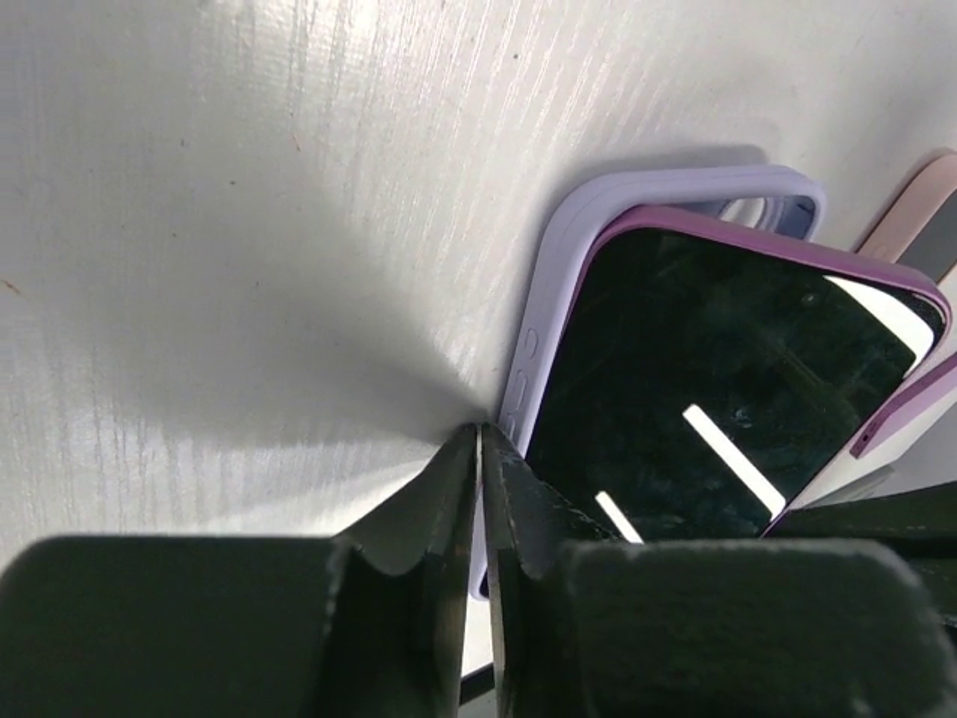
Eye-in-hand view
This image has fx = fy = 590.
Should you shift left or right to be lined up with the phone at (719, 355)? right
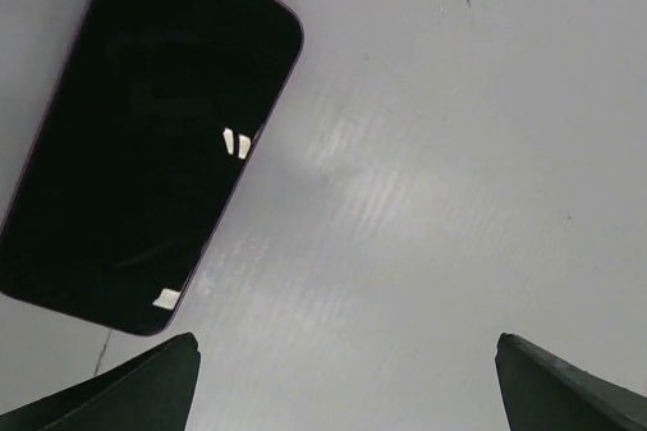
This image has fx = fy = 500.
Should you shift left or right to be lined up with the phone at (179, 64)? left
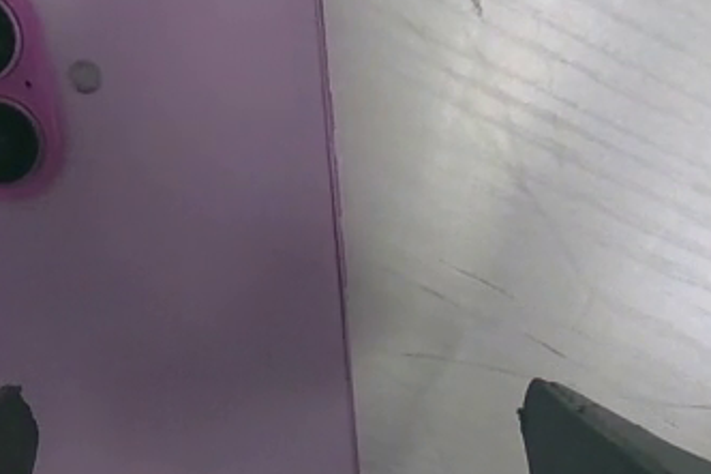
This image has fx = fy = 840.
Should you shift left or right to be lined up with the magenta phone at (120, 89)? left
